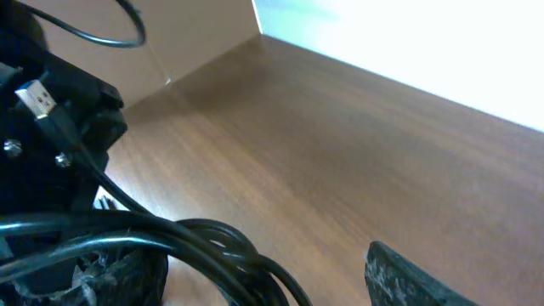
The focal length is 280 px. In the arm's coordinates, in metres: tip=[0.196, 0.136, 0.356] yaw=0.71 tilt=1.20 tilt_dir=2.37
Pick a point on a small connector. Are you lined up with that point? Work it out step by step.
Small connector: at (32, 93)
Spot straight below the gripper: below the image
Offset right in the image: about -0.104 m
Offset up in the image: about 0.067 m
Image right, in the arm's axes = (cos(yaw), sin(yaw)) = (cos(0.71), sin(0.71)) = (0.758, 0.652)
Image up, in the arm's axes = (-sin(yaw), cos(yaw)) = (-0.652, 0.758)
Move = offset right * image right + offset up * image up = -0.104 * (0.758, 0.652) + 0.067 * (-0.652, 0.758) = (-0.123, -0.017) m
Target = tip + move = (0.196, 0.136) + (-0.123, -0.017) = (0.073, 0.119) m
Length of the move = sqrt((-0.123)^2 + (-0.017)^2) = 0.124 m
Lined up (within 0.02 m)? 0.124 >= 0.02, so no
